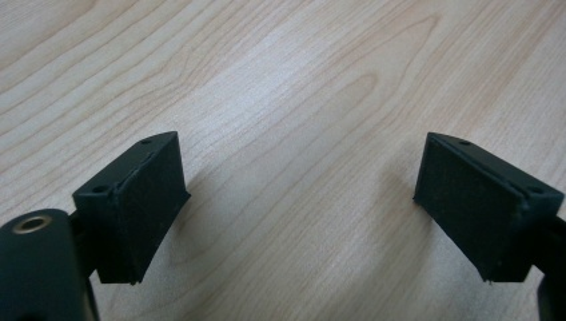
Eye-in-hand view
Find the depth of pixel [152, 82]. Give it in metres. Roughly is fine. Roughly 0.12 m from the viewpoint.
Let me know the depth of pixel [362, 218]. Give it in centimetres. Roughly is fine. The depth is 10 cm.
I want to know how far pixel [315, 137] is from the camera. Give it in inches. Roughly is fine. 4 in.
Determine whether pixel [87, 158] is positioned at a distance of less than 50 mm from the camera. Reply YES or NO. NO
